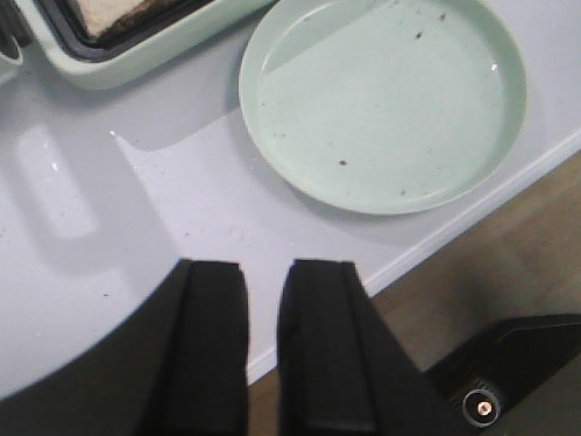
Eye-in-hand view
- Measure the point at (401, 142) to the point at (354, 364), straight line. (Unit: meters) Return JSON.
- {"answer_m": 0.306}
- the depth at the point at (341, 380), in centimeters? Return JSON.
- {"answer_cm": 8.1}
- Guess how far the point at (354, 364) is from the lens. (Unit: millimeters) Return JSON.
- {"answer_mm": 84}
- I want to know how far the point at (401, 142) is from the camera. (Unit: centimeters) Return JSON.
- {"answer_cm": 37.5}
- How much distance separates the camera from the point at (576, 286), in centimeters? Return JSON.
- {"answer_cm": 112.3}
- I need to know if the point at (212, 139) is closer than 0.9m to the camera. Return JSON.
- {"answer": true}
